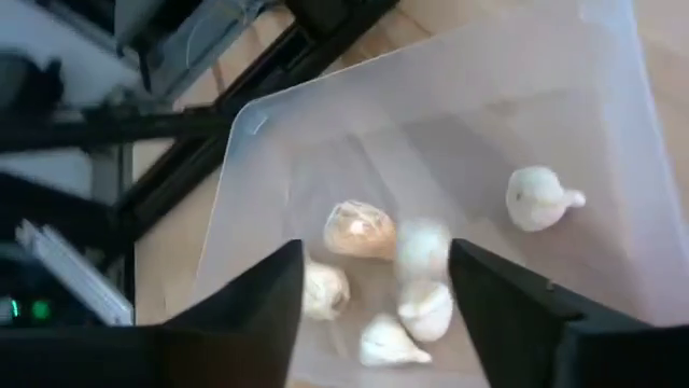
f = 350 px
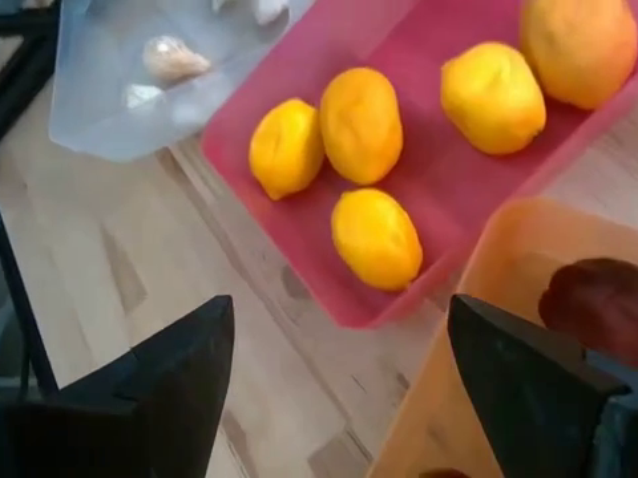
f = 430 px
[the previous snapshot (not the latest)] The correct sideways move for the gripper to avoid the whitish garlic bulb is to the left.
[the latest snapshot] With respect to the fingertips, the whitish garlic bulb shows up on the left side of the frame.
